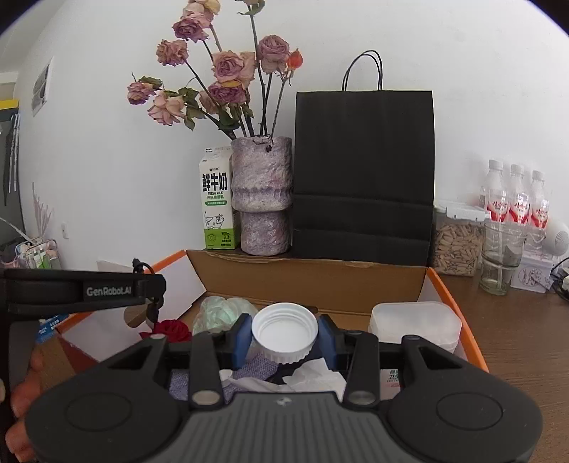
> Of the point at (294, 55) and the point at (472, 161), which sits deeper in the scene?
I'd go with the point at (472, 161).
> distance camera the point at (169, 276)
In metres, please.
Estimated at 0.315 m.
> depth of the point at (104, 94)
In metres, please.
Roughly 0.706 m.
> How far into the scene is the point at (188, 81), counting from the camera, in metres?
Somewhere near 0.584 m.
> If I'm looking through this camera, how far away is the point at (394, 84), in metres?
0.431 m.
